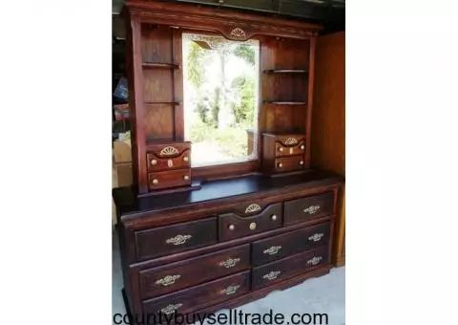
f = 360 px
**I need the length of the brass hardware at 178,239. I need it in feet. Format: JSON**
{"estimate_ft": 0.5}

